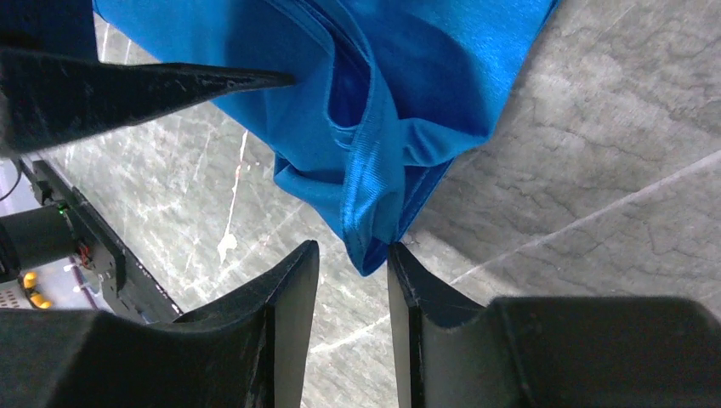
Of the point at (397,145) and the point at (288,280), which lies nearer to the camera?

The point at (288,280).

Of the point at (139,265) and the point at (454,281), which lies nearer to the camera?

The point at (454,281).

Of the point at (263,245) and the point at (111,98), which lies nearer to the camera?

The point at (111,98).

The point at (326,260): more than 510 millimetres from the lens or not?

No.

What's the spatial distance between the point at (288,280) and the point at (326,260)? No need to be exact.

112 millimetres.

